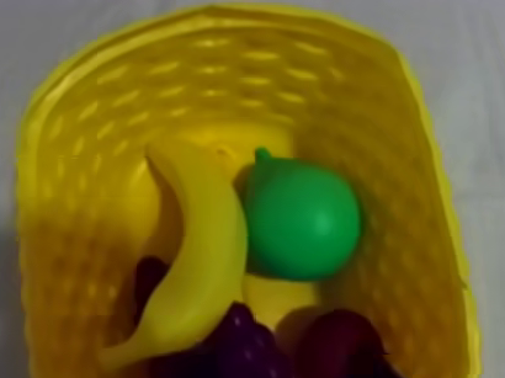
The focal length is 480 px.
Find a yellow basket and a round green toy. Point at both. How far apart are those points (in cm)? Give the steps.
Yellow basket: pixel (246, 76), depth ≈ 26.6 cm
Round green toy: pixel (302, 208), depth ≈ 25.7 cm
Gap in the image plane ≈ 8.4 cm
Depth gap = 26.6 − 25.7 = 0.9 cm
Total distance = √(gap in the image plane² + depth gap²) = √(8.4² + 0.9²) = 8.4 cm
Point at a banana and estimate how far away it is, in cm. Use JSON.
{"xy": [207, 190], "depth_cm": 26.3}
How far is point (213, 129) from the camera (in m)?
0.299
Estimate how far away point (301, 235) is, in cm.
25.7
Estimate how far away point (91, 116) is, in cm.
23.6
